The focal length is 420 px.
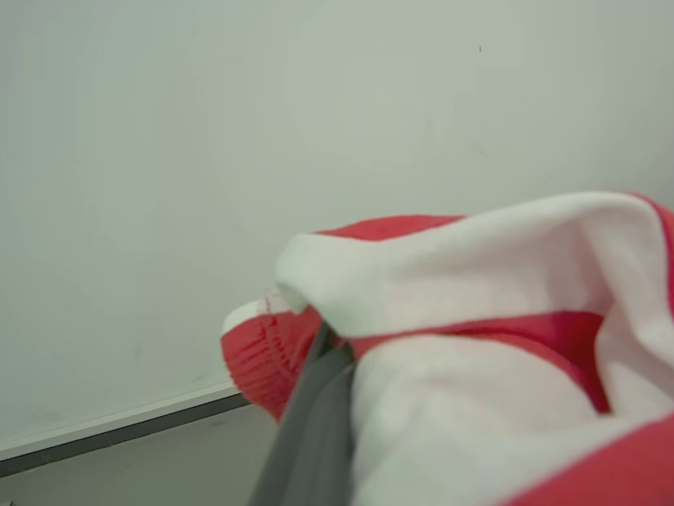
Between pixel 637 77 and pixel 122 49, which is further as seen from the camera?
pixel 637 77

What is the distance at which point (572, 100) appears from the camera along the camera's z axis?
2.447ft

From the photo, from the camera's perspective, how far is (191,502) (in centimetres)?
68.5

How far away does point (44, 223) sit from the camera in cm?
58.4

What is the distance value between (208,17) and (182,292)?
1.320 ft

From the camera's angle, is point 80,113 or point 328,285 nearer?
point 328,285

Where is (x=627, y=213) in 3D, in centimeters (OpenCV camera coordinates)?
(5.7, -0.8, 7.9)

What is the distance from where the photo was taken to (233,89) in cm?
57.8

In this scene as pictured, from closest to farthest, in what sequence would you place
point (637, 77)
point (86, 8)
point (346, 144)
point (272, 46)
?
1. point (86, 8)
2. point (272, 46)
3. point (346, 144)
4. point (637, 77)

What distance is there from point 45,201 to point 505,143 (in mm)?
725

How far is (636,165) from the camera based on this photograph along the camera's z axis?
2.869 ft

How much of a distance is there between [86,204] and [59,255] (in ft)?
0.290

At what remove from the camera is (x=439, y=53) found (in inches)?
25.10

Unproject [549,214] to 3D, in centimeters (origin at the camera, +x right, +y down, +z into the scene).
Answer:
(4.2, -0.8, 8.0)

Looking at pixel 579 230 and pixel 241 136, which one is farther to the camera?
pixel 241 136

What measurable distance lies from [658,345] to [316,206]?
63.1 centimetres

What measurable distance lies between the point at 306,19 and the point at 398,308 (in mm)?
580

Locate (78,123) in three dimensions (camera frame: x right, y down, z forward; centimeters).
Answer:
(-32.6, -16.3, 54.3)

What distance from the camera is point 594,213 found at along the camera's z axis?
80mm

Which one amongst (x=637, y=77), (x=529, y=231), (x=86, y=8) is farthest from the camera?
(x=637, y=77)

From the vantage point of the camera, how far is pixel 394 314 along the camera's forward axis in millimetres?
84

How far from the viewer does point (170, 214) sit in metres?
0.631

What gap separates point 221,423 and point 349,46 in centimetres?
69.4
